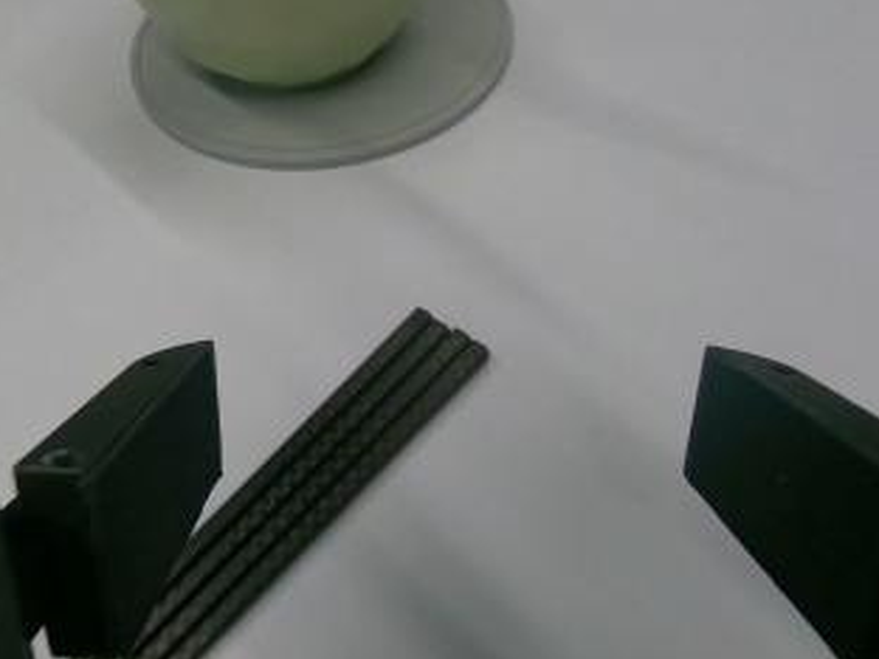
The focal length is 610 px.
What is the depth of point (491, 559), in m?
0.149
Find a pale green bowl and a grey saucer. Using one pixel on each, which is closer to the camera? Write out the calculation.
Pale green bowl: pixel (283, 40), depth: about 19.7 cm
Grey saucer: pixel (339, 125), depth: about 22.6 cm
Comparison: 19.7 < 22.6
Closer: pale green bowl
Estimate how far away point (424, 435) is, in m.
0.166
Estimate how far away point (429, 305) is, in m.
0.188
